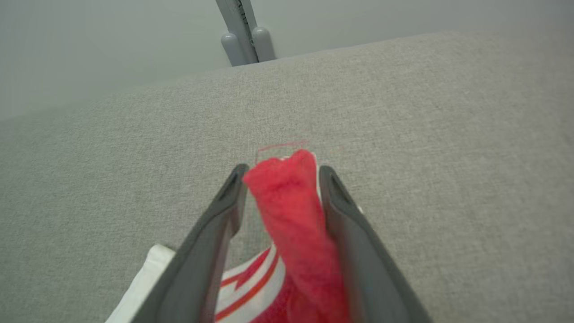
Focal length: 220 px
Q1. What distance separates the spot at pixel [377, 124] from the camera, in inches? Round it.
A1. 7 in

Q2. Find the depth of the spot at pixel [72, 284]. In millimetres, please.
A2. 145 mm

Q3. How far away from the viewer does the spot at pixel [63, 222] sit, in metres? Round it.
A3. 0.17 m

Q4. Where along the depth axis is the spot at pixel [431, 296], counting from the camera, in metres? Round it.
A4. 0.11 m

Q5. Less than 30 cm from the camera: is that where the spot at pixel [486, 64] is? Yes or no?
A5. yes

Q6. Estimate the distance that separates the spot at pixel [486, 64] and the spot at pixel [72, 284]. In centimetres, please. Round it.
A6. 37 cm

